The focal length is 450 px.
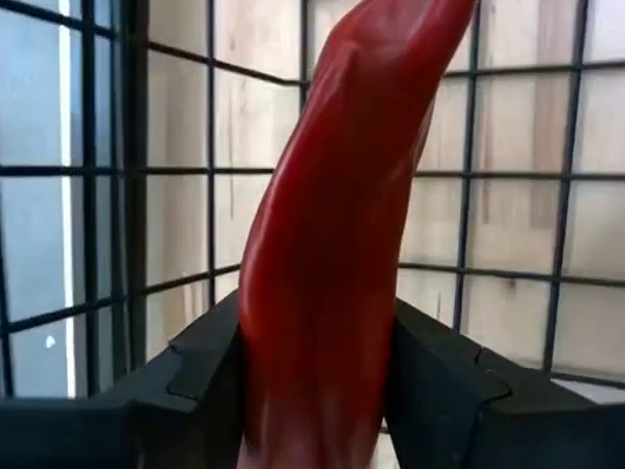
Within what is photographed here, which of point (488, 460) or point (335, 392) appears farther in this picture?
point (335, 392)

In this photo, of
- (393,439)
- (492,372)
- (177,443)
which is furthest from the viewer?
(393,439)

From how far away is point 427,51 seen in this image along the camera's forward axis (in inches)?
2.81

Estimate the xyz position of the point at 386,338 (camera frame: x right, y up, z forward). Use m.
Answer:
(0.013, -0.019, 0.082)

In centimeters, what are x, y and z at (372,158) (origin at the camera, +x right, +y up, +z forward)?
(0.9, 1.2, 7.3)

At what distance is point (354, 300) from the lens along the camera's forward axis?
78 millimetres

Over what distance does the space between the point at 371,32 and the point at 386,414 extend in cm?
7.2

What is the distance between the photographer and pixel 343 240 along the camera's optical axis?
0.075 metres

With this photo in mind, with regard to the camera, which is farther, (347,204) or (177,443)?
(347,204)

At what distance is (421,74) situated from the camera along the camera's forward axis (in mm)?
72

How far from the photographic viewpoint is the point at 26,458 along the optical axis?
0.033m

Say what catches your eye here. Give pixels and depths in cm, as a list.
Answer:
- red chilli (350, 217): 7.4 cm

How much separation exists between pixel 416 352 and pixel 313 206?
3.1 centimetres

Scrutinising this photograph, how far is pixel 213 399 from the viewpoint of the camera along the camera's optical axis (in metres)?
0.062

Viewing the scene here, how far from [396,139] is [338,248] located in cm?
2.0

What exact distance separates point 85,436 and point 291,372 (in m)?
0.047

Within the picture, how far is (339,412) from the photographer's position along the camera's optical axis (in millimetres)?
82

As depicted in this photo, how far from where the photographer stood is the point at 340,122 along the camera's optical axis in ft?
0.231
